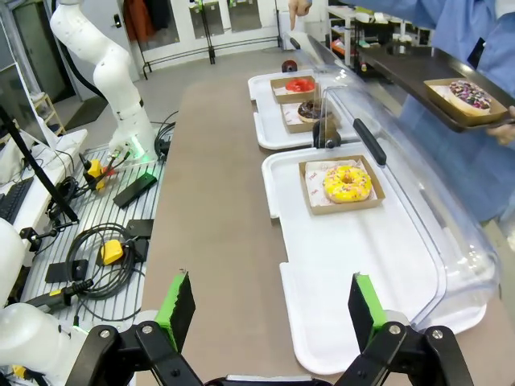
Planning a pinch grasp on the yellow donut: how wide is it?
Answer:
9.1 cm.
